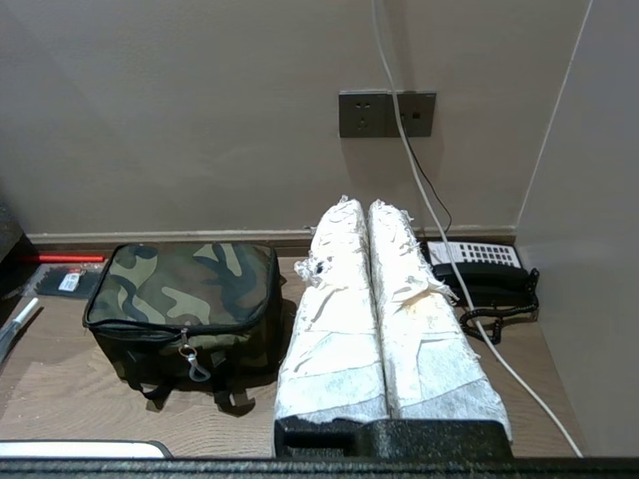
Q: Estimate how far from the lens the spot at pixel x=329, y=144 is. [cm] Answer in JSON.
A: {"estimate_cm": 84.8}
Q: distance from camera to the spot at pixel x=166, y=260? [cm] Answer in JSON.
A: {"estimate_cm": 80.6}
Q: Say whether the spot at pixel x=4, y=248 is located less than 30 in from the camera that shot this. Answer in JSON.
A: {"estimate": false}
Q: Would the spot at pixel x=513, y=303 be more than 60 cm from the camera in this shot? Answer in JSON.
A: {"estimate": true}
